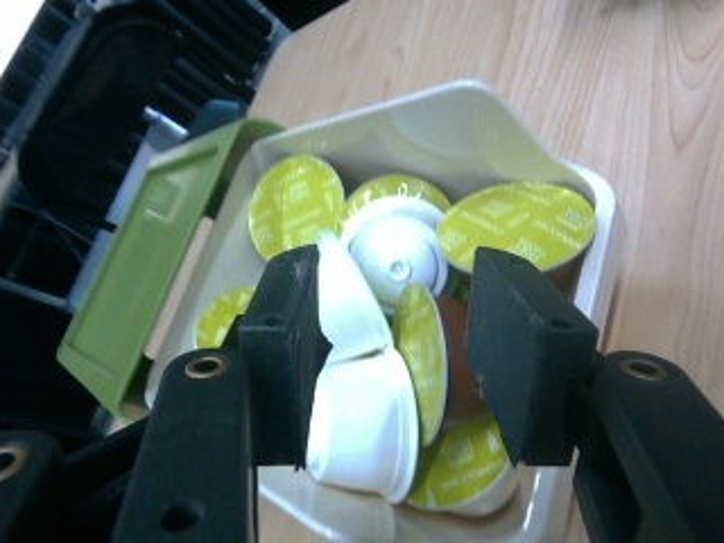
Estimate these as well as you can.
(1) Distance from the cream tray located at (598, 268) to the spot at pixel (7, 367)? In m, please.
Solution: about 1.930 m
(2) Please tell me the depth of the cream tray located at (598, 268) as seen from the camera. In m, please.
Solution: about 0.159 m
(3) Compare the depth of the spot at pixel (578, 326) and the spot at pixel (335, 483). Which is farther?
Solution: the spot at pixel (335, 483)
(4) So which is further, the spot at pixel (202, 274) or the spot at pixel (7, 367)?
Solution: the spot at pixel (7, 367)
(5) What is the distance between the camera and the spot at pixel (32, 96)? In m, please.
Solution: about 1.494 m
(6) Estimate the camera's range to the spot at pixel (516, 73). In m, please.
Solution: about 0.305 m
